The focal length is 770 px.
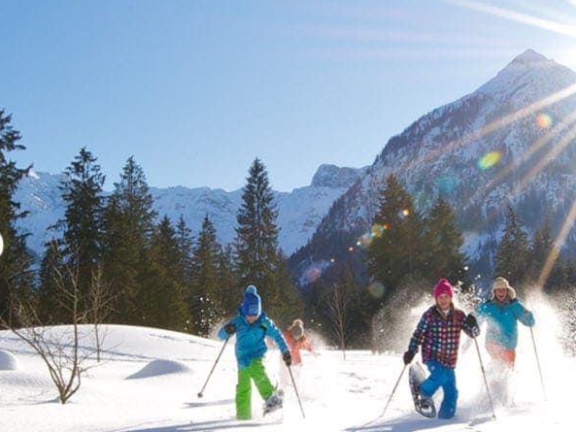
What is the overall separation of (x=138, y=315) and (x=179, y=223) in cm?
1720

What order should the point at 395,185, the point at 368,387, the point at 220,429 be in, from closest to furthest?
the point at 220,429 < the point at 368,387 < the point at 395,185

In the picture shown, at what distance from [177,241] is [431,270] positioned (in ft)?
64.0

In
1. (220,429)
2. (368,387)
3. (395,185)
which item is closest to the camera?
(220,429)

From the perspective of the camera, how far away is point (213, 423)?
7.46 metres

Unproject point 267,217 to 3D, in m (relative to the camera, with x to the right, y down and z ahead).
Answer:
(-1.61, 0.44, 57.66)

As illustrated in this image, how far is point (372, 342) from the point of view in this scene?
142 feet

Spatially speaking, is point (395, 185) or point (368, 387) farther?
point (395, 185)

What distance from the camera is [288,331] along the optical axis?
11.5 metres

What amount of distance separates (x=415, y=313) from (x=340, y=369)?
64.6 ft

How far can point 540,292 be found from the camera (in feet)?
177

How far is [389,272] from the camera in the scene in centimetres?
4423

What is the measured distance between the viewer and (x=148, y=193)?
170ft

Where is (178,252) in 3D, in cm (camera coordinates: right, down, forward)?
(-756, 276, 5234)

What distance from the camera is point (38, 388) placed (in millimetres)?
10124

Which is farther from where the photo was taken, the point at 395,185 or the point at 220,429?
the point at 395,185

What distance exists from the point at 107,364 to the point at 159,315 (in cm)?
2386

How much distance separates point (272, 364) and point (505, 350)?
285 inches

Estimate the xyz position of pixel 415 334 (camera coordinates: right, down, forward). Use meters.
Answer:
(1.48, 1.43, 8.99)

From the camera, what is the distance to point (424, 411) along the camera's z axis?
28.4 feet

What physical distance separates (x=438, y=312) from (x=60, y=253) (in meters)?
33.1

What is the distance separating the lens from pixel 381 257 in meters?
44.6
